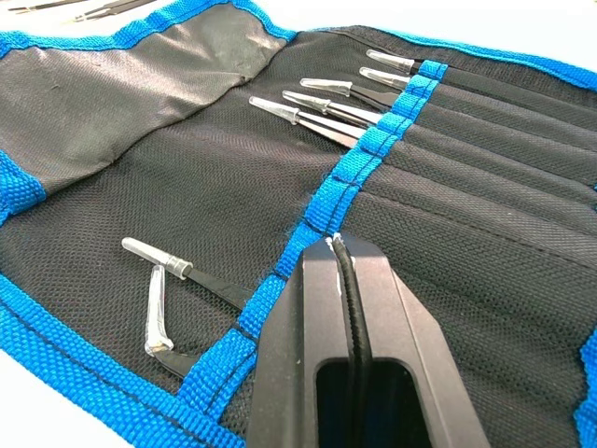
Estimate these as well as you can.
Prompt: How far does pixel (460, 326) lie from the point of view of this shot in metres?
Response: ~0.09 m

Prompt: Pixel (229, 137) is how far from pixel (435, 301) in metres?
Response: ~0.09 m

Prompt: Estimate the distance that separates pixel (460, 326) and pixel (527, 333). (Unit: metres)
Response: ~0.02 m

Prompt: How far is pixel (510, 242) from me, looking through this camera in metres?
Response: ~0.10 m

